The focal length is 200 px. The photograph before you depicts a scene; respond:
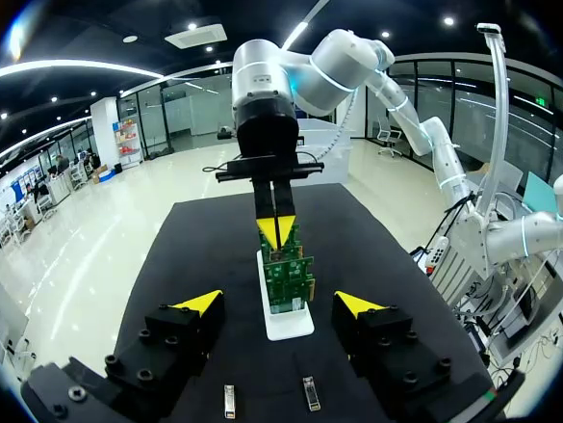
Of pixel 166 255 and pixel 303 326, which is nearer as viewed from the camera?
pixel 303 326

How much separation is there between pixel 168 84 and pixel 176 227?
229.46 inches

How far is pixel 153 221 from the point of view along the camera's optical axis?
7.049 feet

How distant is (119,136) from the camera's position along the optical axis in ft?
13.425

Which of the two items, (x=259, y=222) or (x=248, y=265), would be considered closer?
(x=259, y=222)

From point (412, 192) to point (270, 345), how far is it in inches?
118.99

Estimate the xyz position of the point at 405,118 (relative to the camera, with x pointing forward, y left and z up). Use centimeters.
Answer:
(56.7, -43.9, 33.7)

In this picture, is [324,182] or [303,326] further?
[324,182]

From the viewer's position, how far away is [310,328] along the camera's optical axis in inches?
11.78

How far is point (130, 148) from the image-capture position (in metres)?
4.377

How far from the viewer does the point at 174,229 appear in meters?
0.581

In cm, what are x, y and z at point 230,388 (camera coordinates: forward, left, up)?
(20.2, 7.5, -25.4)

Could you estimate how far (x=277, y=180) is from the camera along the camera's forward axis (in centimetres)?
25.4

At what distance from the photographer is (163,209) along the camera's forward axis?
2.371m

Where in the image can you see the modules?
(229, 401)

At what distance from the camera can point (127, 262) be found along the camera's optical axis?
1524 millimetres

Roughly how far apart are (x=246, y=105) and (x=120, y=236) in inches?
101.98

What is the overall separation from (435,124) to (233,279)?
2.853 feet
